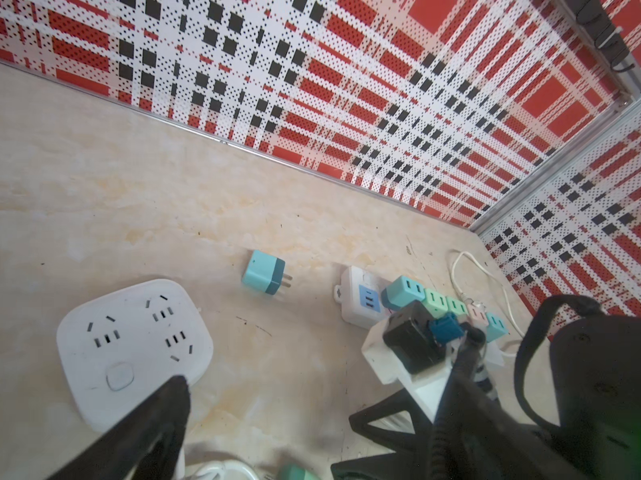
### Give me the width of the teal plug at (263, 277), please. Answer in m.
roughly 0.047m

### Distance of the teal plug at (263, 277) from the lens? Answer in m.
roughly 0.329m

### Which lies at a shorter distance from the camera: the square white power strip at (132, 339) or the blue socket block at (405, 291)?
the square white power strip

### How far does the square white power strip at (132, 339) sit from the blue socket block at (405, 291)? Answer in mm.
roughly 308mm

